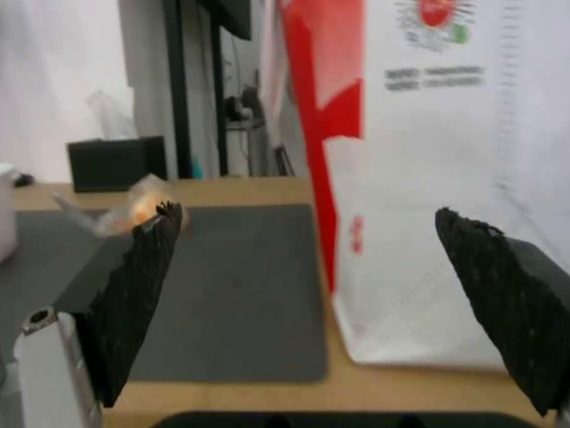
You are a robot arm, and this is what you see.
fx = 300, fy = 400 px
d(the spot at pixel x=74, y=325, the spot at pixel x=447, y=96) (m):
0.21
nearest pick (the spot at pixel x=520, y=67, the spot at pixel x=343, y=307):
spot at pixel x=520, y=67
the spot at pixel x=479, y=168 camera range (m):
0.19
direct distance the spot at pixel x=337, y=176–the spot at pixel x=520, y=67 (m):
0.12
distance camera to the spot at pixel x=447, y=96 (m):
0.19
